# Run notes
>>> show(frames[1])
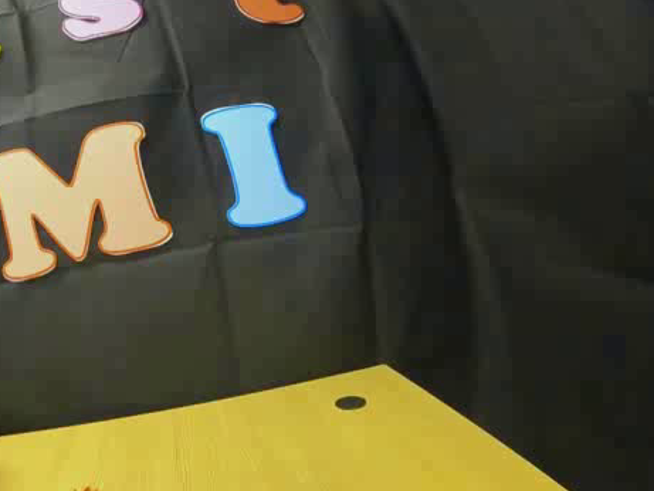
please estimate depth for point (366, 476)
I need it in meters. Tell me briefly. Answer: About 0.617 m.
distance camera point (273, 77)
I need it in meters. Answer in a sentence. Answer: That's 1.108 m.
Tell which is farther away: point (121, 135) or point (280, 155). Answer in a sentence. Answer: Point (280, 155) is the farther one.
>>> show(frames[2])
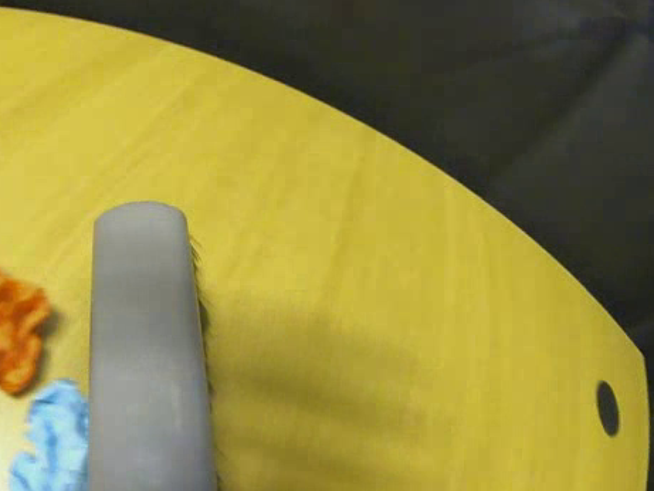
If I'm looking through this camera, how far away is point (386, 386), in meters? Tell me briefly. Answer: About 0.240 m.
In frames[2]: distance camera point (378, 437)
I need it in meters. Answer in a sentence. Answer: It's 0.221 m away.
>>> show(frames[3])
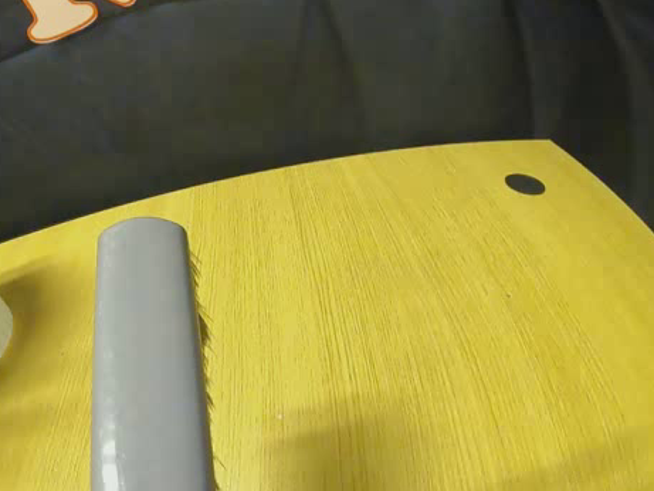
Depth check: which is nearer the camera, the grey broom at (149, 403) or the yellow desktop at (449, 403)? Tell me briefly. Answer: Closer: the grey broom
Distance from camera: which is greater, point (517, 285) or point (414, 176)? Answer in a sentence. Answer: Point (414, 176) is further away.
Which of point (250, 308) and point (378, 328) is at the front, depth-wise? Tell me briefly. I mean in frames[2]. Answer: Should be point (250, 308).
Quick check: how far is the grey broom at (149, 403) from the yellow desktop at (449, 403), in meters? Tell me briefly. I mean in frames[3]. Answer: About 0.320 m apart.
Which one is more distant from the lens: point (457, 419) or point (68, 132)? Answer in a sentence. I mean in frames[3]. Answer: I think point (68, 132).
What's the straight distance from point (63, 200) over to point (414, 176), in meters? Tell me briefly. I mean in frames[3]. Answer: approx 0.687 m
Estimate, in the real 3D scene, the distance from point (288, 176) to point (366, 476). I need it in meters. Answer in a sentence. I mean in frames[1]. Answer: They're about 0.769 m apart.
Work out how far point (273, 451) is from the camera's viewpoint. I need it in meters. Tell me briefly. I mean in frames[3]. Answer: Approximately 0.334 m.
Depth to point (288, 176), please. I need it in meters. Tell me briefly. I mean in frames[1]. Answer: Depth: 1.100 m.
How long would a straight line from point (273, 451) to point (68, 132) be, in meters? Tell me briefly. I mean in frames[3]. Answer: Straight line: 0.769 m.
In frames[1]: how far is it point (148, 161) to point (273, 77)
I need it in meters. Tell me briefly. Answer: 0.416 m or so.
